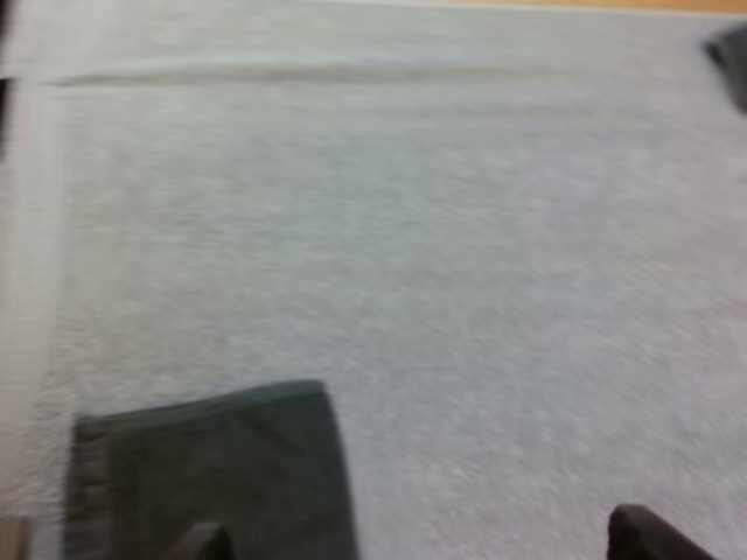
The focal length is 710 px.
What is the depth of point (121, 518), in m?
0.353
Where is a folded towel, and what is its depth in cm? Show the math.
Location: (216, 478)
Endpoints: (70, 470), (344, 470)
Size in pixels = 344 - 70 = 274 px
Actual size ≈ 13.8 cm
Distance from the camera = focal length · actual size / size in pixels = 710 · 13.8 / 274 = 35.8 cm
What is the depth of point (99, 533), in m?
0.350
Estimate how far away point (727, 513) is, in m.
0.410
